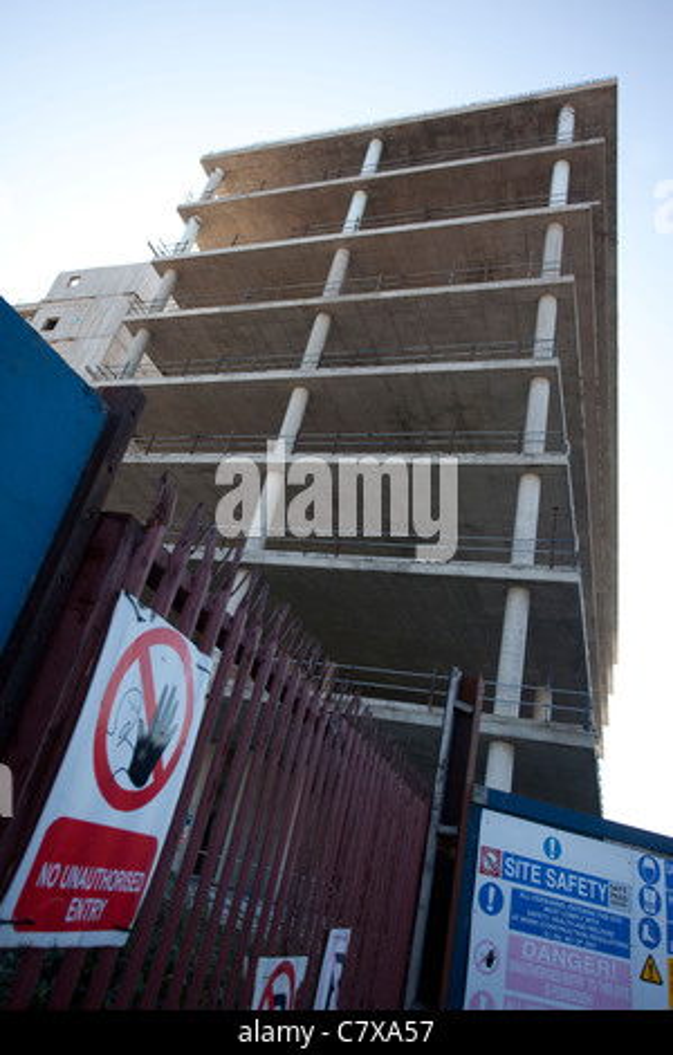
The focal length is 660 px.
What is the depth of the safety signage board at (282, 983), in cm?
293.4
